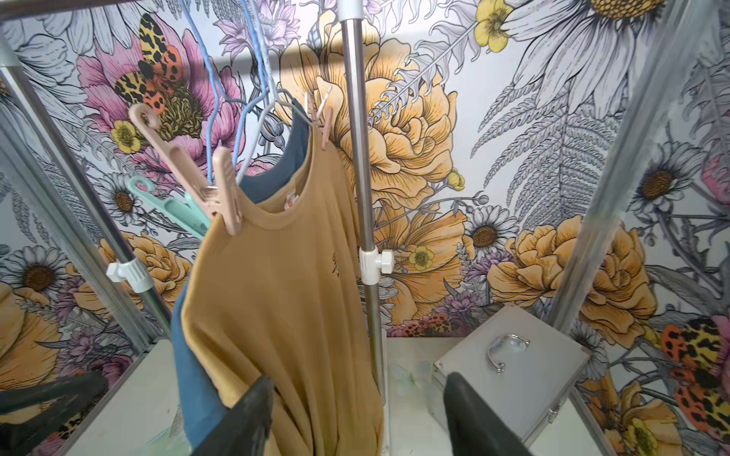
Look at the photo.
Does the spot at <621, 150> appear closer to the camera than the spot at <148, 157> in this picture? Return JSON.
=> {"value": true}
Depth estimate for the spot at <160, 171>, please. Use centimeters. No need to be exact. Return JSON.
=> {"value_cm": 55}
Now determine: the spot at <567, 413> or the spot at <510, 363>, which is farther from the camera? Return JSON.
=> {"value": "spot at <567, 413>"}
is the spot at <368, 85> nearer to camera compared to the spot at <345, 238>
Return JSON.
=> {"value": false}
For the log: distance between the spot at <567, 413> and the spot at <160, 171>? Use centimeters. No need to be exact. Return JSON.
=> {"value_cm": 99}
